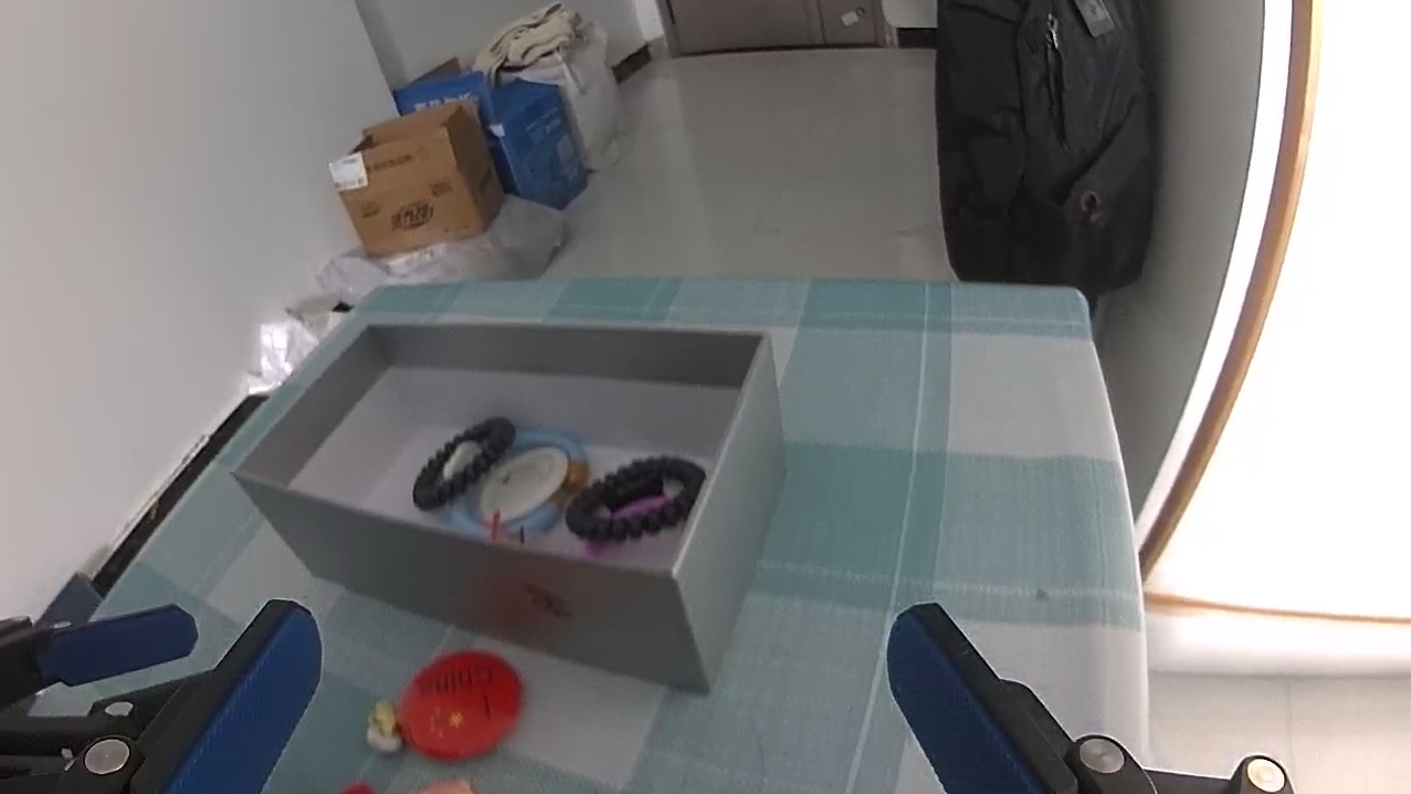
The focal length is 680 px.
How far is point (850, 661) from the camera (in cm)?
18.4
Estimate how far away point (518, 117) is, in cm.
131.8
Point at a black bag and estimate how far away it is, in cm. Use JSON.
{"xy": [1041, 82], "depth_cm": 33.3}
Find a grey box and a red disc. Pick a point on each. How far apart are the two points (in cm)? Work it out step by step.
Grey box: at (648, 606), depth ≈ 16.3 cm
Red disc: at (464, 701), depth ≈ 20.0 cm
Difference across the image ≈ 7.1 cm
Depth difference = 20.0 − 16.3 = 3.7 cm
Straight-line distance = √(difference across the image² + depth difference²) = √(7.1² + 3.7²) = 8.0 cm
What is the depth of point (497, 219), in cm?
125.5
